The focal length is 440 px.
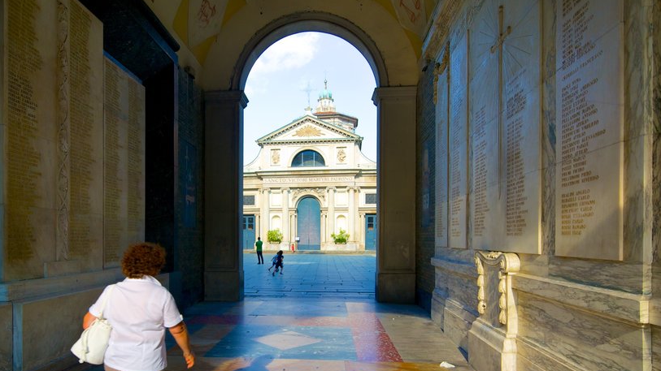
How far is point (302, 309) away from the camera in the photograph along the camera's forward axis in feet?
32.3

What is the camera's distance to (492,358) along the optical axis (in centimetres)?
509

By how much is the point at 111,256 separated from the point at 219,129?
209 inches

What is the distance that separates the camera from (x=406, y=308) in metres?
10.2

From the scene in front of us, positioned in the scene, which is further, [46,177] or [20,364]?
[46,177]

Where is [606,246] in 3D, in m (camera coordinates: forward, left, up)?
(3.41, -2.03, -0.45)

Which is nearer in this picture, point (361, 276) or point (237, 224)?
point (237, 224)

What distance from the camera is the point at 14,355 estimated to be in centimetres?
417

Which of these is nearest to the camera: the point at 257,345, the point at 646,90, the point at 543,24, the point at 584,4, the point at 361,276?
the point at 646,90

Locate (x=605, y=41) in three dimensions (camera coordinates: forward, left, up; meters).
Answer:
(3.48, -2.06, 1.08)

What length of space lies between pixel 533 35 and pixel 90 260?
6.13 meters

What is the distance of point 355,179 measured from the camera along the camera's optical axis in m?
44.7

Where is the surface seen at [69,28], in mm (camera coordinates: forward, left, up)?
(5574, 3457, 2079)

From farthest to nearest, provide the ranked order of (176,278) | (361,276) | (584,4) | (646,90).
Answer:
(361,276), (176,278), (584,4), (646,90)

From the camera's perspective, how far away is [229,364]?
18.7 feet

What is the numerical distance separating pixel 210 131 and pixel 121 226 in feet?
15.4

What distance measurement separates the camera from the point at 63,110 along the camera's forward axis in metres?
5.36

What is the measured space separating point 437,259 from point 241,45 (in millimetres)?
7263

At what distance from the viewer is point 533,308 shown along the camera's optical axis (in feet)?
15.0

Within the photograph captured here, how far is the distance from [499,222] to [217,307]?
6901mm

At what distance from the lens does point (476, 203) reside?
254 inches

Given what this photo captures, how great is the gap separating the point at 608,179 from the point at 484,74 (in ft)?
10.5
